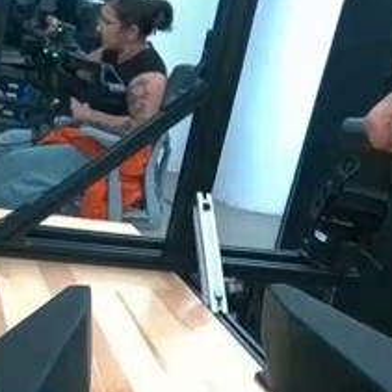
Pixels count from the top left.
(1) What's the distance from my viewpoint to the spot at (227,52) in centimetres? No need to be exact.
Solution: The depth at the spot at (227,52) is 70 cm.
(2) From where this photo was taken, how far away is the spot at (192,164) in centimetres? No need to be exact.
Solution: The spot at (192,164) has a depth from the camera of 73 cm.
(3) From where this photo was taken, how far away is the spot at (238,161) in centimetres? No need to be exact.
Solution: Relative to the camera, the spot at (238,161) sits at a depth of 395 cm.
